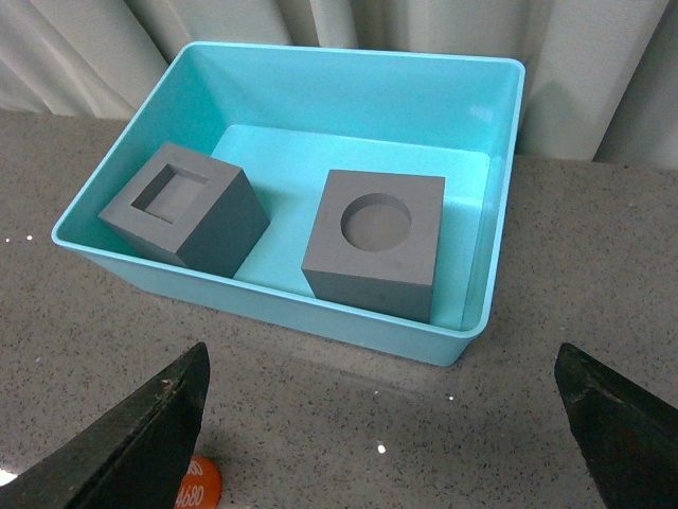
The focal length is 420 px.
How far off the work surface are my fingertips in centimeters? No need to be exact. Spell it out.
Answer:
twenty-three centimetres
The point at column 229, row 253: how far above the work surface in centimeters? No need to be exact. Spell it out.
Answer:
three centimetres
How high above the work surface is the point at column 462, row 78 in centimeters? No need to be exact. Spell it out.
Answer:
nine centimetres
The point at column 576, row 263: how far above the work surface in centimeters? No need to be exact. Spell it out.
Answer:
zero centimetres
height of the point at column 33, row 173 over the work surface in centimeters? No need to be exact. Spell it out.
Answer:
zero centimetres
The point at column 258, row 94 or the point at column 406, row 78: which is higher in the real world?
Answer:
the point at column 406, row 78
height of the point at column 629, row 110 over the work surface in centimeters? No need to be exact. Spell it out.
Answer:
four centimetres
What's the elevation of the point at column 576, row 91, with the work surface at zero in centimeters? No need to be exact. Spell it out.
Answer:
seven centimetres
